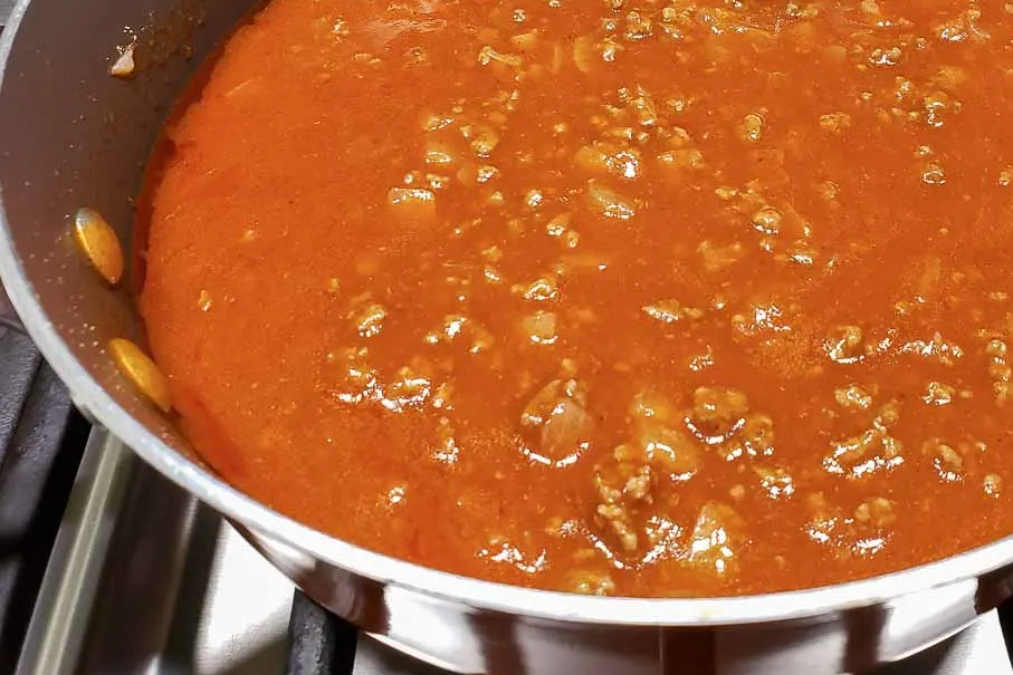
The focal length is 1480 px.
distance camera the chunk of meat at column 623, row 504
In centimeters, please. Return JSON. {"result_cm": 30.3}
